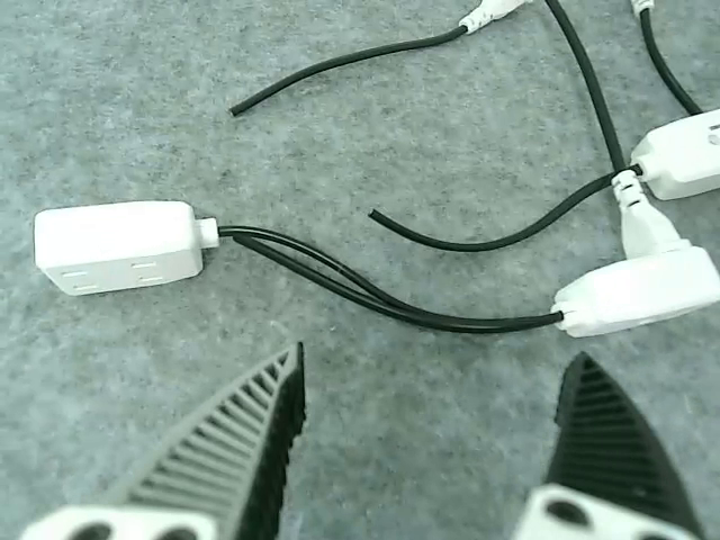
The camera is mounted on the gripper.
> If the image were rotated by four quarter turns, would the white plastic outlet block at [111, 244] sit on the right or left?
left
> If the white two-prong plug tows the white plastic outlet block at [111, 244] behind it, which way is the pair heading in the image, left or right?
right
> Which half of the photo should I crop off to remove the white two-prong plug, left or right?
right
